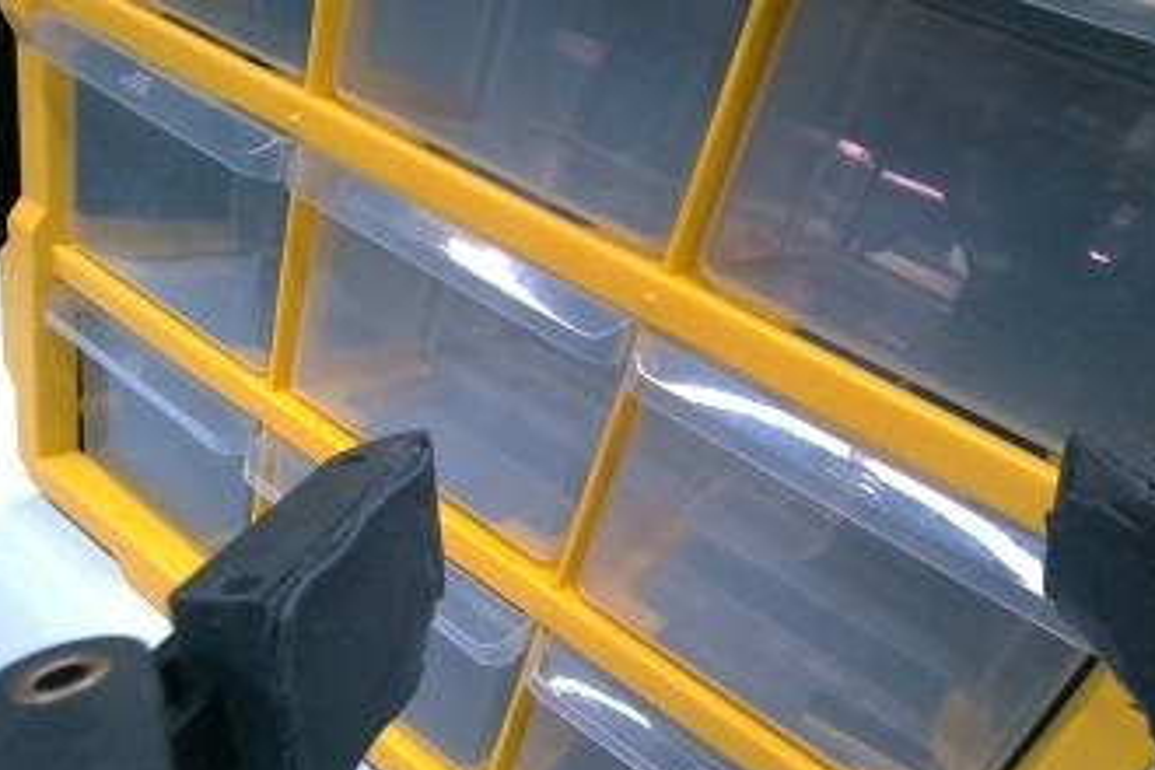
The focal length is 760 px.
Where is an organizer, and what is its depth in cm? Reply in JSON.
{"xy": [1086, 236], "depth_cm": 13.7}
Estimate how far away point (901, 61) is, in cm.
14.5
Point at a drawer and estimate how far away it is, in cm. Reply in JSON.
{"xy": [180, 166], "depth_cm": 24.5}
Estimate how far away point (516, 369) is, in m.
0.203
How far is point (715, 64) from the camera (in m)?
0.162
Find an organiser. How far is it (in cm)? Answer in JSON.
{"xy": [810, 572], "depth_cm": 17.7}
